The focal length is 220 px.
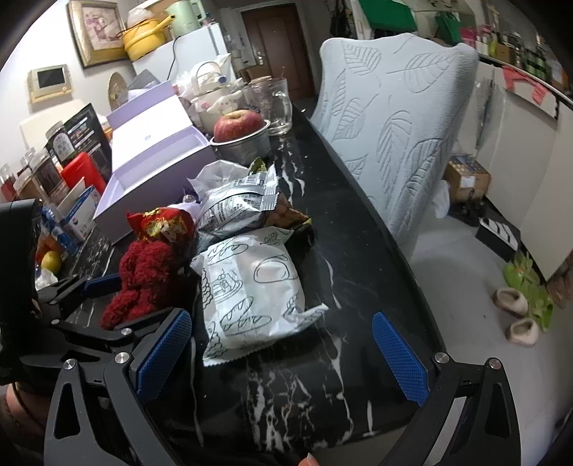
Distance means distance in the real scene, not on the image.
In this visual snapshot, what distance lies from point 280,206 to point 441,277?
1039mm

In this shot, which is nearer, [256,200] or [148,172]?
[256,200]

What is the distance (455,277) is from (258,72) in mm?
1560

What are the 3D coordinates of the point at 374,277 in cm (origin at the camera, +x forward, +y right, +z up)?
(16.5, 7.5, -2.7)

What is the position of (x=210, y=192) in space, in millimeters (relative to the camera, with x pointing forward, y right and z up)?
(170, -59, 43)

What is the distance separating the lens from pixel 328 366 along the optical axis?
0.424ft

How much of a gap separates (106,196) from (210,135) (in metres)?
0.300

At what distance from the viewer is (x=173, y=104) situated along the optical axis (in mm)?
467

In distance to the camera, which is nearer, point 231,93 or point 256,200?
point 256,200

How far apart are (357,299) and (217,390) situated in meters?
0.125

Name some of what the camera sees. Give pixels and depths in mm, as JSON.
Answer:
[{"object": "black marbled bench", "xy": [340, 358], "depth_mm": 131}]

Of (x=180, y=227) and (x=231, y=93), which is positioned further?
(x=231, y=93)

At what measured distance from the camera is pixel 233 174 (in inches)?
8.20

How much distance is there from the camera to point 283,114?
0.359 metres

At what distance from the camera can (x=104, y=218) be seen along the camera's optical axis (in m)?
0.254

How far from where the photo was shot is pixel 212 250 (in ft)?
0.489

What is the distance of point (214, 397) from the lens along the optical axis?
0.414ft

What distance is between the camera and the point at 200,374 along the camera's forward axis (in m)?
0.140
